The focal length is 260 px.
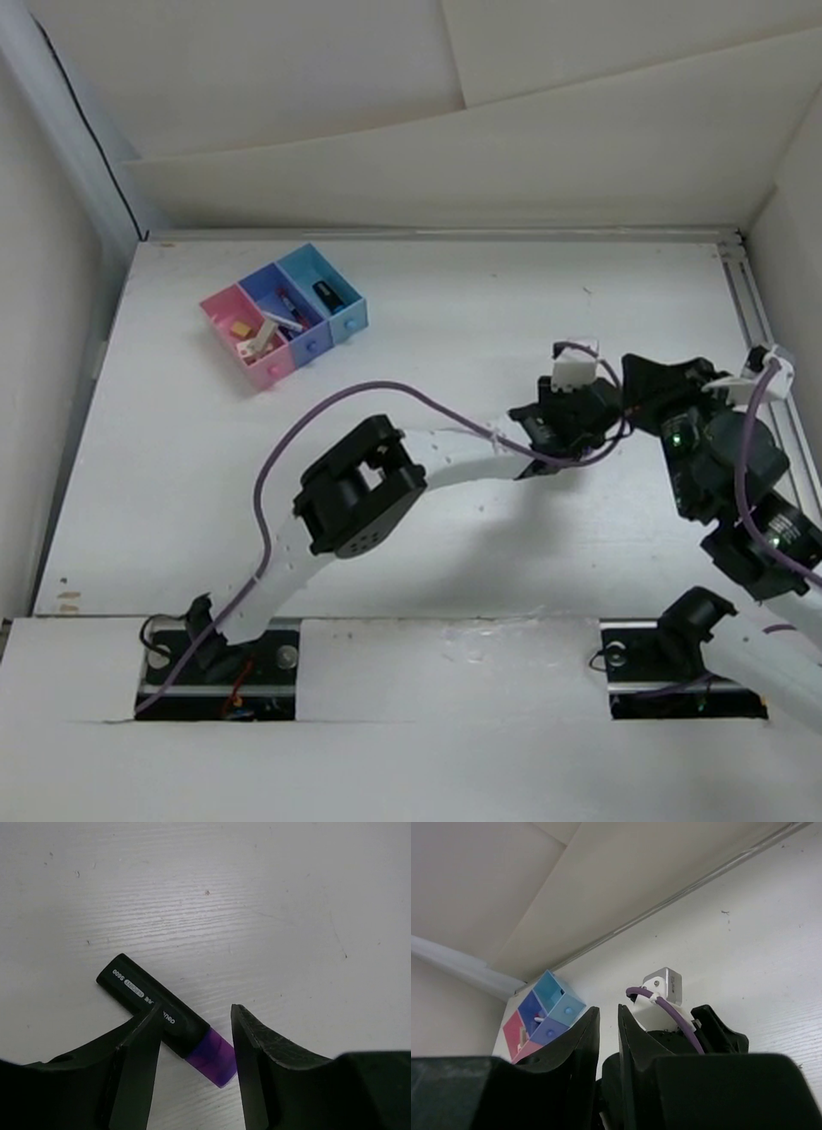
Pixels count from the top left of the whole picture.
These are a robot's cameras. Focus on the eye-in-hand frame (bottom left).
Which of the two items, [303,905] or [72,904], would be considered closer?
[72,904]

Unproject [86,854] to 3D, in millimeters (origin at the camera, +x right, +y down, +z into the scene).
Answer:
(-76, -78, 168)

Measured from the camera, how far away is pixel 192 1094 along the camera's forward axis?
173mm

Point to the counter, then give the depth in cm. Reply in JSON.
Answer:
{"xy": [258, 896], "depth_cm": 19.6}

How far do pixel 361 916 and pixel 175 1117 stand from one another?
0.699ft

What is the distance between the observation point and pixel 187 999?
0.177 metres

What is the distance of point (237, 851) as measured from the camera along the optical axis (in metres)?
0.195

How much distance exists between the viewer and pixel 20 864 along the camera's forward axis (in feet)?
0.519

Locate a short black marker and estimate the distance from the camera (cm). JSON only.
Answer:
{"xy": [152, 997], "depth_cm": 15.9}

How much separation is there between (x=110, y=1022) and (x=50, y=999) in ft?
0.122

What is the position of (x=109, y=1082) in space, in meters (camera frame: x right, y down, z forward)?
(-0.026, 0.029, 0.070)

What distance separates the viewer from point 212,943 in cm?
18.5

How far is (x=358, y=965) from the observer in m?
0.215

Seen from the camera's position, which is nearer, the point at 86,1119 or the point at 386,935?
the point at 86,1119

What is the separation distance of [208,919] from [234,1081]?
0.377ft

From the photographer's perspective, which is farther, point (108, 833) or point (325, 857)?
point (325, 857)

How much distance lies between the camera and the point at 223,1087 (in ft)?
0.572

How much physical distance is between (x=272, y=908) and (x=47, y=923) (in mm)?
153

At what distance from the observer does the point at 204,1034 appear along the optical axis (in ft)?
0.534
